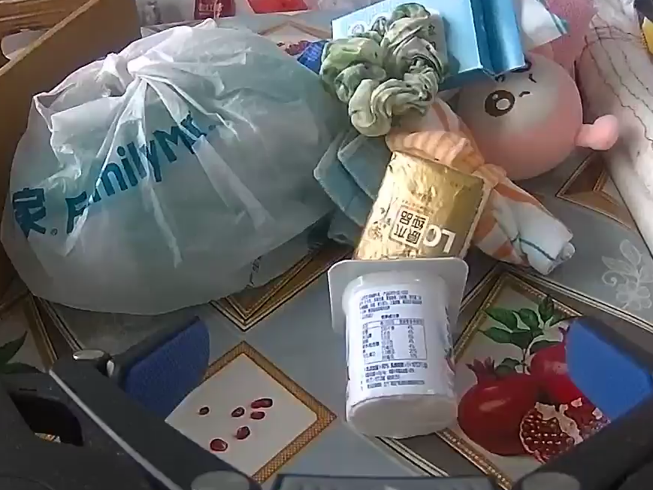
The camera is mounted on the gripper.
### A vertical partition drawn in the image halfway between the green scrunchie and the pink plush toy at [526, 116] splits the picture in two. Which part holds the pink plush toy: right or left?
right

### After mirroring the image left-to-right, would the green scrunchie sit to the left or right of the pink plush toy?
right

